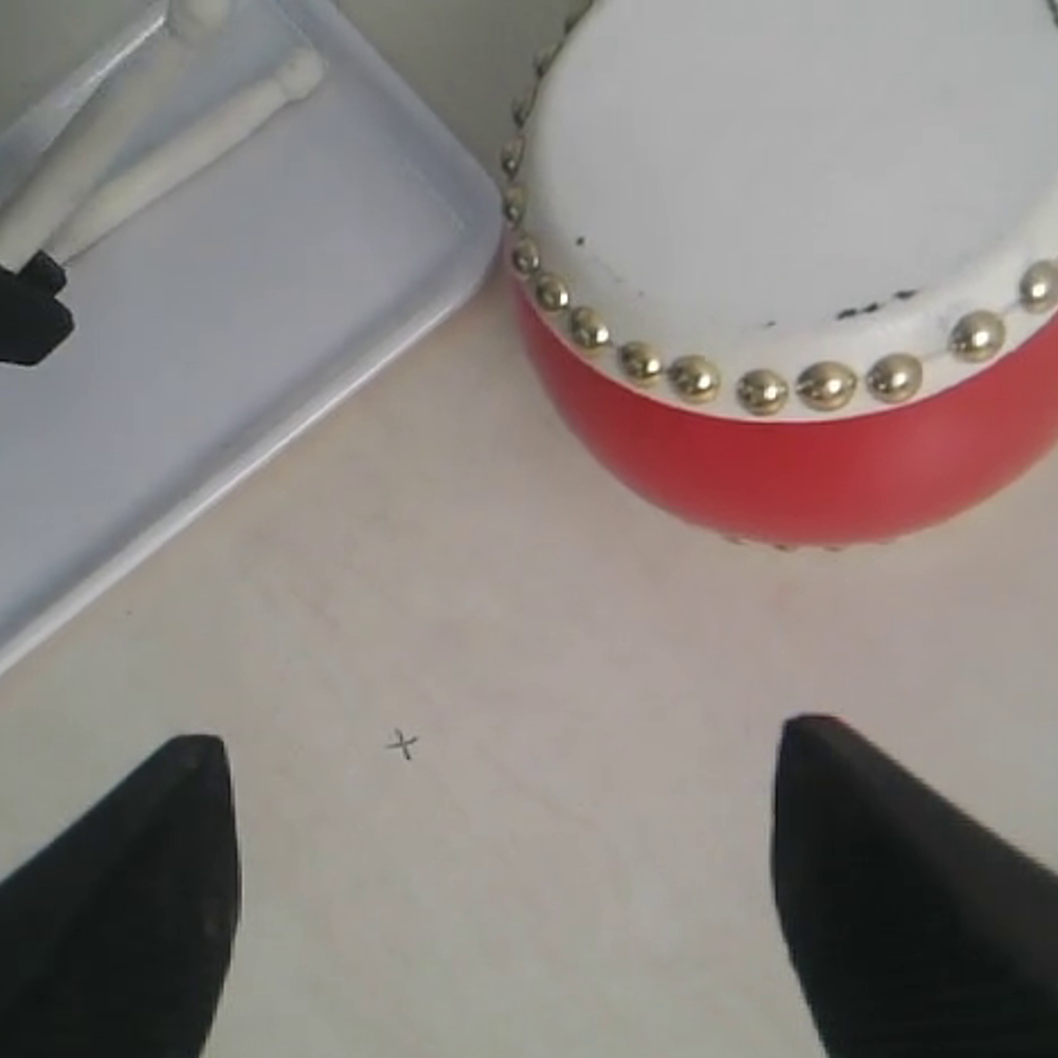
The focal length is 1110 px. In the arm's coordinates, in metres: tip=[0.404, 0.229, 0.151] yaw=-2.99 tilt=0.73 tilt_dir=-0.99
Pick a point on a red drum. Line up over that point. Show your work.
Red drum: at (851, 466)
Where the gripper would land: (713, 828)
Error right in the picture ≈ 0.040 m
Error up in the picture ≈ 0.067 m
Picture right, in the arm's axes = (cos(yaw), sin(yaw)) = (cos(-2.99), sin(-2.99)) = (-0.989, -0.151)
Picture up, in the arm's axes = (-sin(yaw), cos(yaw)) = (0.151, -0.989)
Move = error right × picture right + error up × picture up = 0.040 × (-0.989, -0.151) + 0.067 × (0.151, -0.989) = (-0.029, -0.072) m
Goal = tip + move = (0.404, 0.229) + (-0.029, -0.072) = (0.375, 0.157) m
Distance to move = √((-0.029)² + (-0.072)²) = 0.078 m
Lined up before the move (within 0.02 m)? 0.078 ≥ 0.02, so no
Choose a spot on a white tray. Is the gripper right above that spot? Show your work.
White tray: at (197, 432)
Where the gripper would land: (713, 828)
Error right in the picture ≈ -0.161 m
Error up in the picture ≈ 0.123 m
Picture right, in the arm's axes = (cos(yaw), sin(yaw)) = (cos(-2.99), sin(-2.99)) = (-0.989, -0.151)
Picture up, in the arm's axes = (-sin(yaw), cos(yaw)) = (0.151, -0.989)
Move = error right × picture right + error up × picture up = -0.161 × (-0.989, -0.151) + 0.123 × (0.151, -0.989) = (0.178, -0.097) m
Goal = tip + move = (0.404, 0.229) + (0.178, -0.097) = (0.582, 0.132) m
Distance to move = √(0.178² + (-0.097)²) = 0.203 m
Lined up (within 0.02 m)? 0.203 ≥ 0.02, so no
